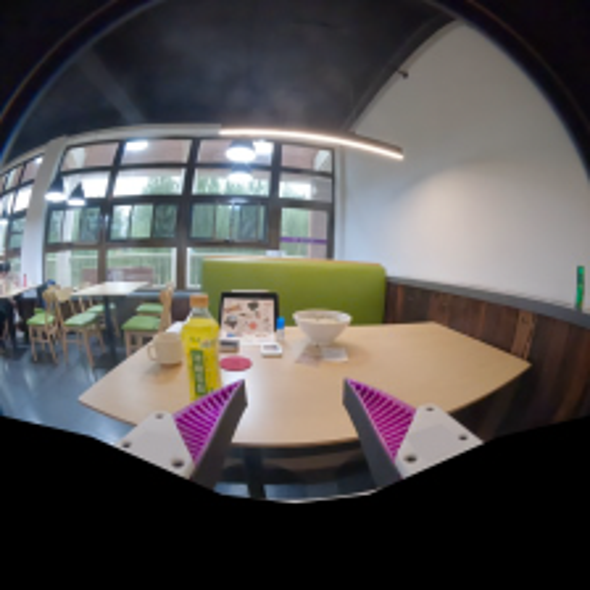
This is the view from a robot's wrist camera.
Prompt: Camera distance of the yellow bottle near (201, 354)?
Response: 36 centimeters from the camera.

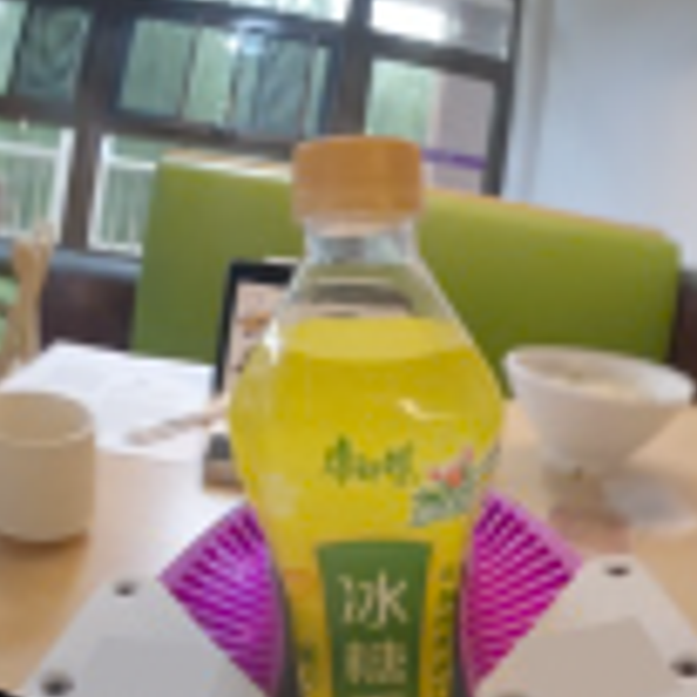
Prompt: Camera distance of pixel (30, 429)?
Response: 35 centimeters from the camera.

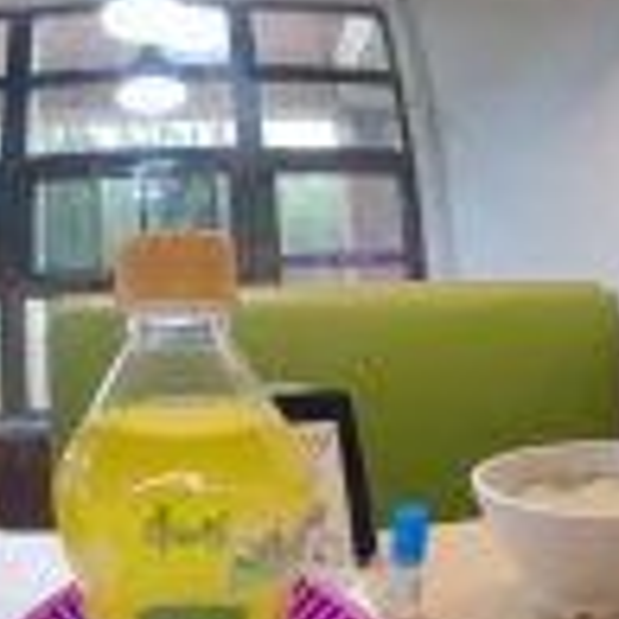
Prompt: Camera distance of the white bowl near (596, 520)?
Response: 27 centimeters from the camera.

